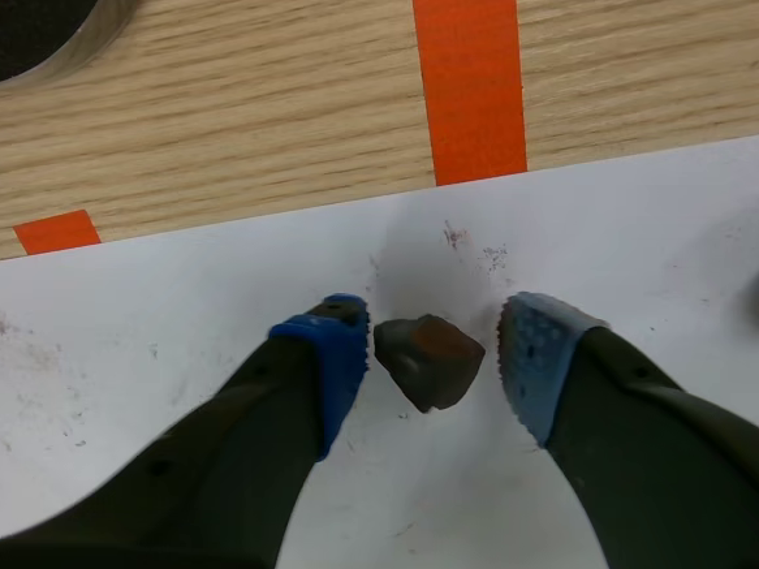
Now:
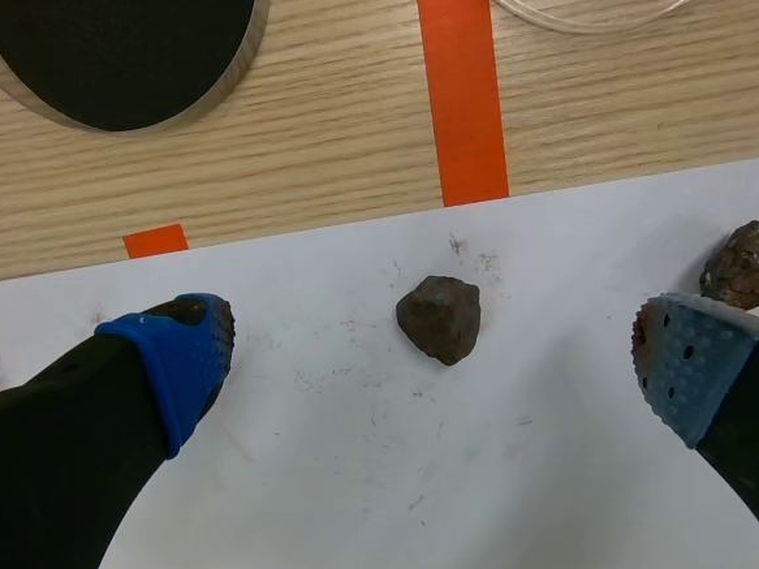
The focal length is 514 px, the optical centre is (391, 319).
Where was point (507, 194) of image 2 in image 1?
[524, 168]
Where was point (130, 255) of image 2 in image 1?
[27, 251]
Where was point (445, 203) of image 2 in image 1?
[438, 181]
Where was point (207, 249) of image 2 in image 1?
[125, 242]
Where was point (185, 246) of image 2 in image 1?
[96, 239]
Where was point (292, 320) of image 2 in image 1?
[242, 331]
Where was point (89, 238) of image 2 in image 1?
out of view
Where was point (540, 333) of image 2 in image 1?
hidden
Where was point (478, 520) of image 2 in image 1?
[476, 549]
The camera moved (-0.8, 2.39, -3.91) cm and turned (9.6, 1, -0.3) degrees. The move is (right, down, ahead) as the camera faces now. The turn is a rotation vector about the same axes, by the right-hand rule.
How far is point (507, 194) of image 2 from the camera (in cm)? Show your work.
Match in image 1: (524, 168)
Lens distortion: small
Corrected for the turn = (524, 168) rotated by (-9.6, -1, 0.3) degrees = (511, 259)
Shift in y = 259 - 194 = 65 px
Pixels from centre = 259 - 319 = -60 px
Depth = (focal length * move down - pixels from centre * move ahead) / shift = (514 * 2.39 - (-60) * (-3.91)) / 65 = (1228.46 - 234.6) / 65 = 993.86 / 65 = 15.3 cm
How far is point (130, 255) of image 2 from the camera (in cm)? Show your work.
Match in image 1: (27, 251)
Lens distortion: small
Corrected for the turn = (27, 251) rotated by (-9.6, -1, 0.3) degrees = (17, 335)
Shift in x = 17 - 130 = -113 px
Pixels from centre = 17 - 391 = -374 px
Depth = (focal length * move right - pixels from centre * move ahead) / shift = (514 * (-0.8) - (-374) * (-3.91)) / (-113) = (-411.2 - 1462.34) / (-113) = -1873.54 / (-113) = 16.6 cm
